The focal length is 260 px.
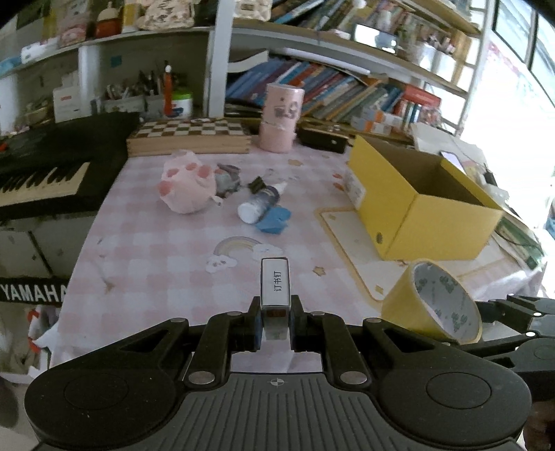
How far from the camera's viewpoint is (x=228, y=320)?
93mm

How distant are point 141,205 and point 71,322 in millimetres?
223

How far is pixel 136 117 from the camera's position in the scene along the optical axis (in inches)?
22.61

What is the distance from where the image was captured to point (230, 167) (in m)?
0.425

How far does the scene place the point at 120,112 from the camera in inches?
21.85

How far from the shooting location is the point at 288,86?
1.707 feet

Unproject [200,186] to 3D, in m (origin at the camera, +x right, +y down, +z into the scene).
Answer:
(-0.109, -0.072, 0.343)

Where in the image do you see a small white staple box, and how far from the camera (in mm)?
(275, 286), 127 mm

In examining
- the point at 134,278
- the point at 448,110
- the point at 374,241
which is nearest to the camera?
the point at 134,278

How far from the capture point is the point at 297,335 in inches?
3.75

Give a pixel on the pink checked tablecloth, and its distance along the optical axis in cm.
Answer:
[156, 250], 31.1 cm

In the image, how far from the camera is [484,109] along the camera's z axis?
3.523ft

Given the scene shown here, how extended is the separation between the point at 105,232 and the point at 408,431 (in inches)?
15.67

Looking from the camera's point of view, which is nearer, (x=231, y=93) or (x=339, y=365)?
(x=339, y=365)

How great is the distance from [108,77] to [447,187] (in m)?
1.096

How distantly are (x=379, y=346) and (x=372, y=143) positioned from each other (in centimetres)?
46.0

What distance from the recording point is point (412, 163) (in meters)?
0.485

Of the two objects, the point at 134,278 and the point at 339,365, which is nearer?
the point at 339,365

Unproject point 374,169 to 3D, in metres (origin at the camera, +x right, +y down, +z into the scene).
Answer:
(0.153, -0.112, 0.387)
